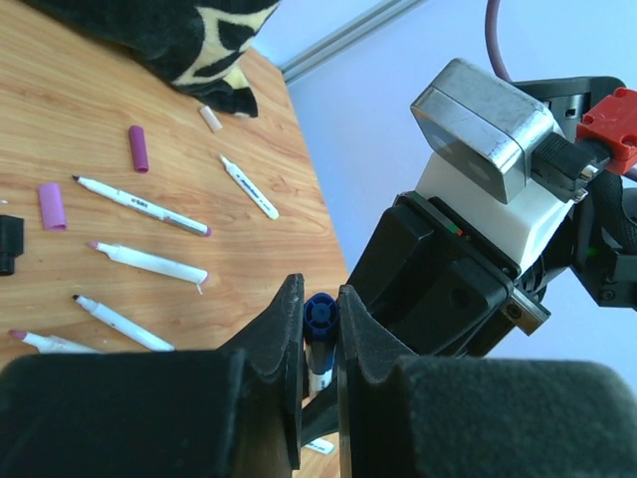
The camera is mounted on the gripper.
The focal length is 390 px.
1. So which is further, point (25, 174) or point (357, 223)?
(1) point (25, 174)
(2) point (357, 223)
(2) point (357, 223)
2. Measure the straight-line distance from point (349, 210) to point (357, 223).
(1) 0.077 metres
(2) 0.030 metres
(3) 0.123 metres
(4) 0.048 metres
(2) 0.030 metres
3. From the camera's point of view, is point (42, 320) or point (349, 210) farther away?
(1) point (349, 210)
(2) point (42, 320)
(1) point (349, 210)
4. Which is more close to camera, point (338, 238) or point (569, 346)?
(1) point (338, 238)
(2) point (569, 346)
(2) point (569, 346)
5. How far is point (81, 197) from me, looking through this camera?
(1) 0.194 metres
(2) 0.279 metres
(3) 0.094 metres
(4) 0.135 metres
(2) 0.279 metres
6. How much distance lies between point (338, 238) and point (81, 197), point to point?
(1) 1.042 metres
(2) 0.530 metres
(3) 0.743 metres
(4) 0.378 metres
(2) 0.530 metres
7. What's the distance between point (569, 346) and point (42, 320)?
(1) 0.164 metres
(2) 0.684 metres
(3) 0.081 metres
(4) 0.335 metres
(2) 0.684 metres
